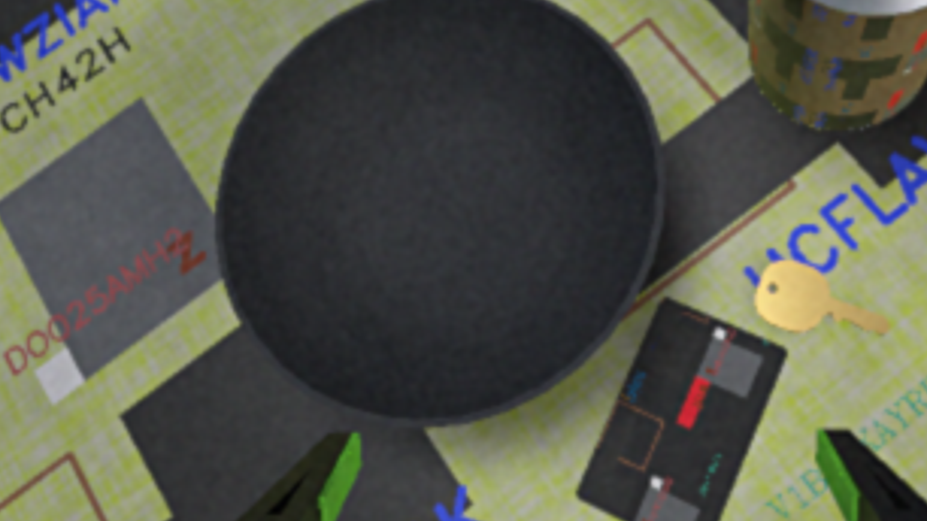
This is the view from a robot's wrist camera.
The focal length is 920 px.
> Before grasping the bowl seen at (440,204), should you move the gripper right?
No.
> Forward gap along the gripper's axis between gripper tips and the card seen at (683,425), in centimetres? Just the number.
19.1
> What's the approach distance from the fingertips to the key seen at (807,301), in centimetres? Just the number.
20.5
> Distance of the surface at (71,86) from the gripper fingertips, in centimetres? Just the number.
39.2
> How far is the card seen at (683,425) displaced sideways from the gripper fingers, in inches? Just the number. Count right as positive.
1.5
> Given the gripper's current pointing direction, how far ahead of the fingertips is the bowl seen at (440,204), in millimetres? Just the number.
245
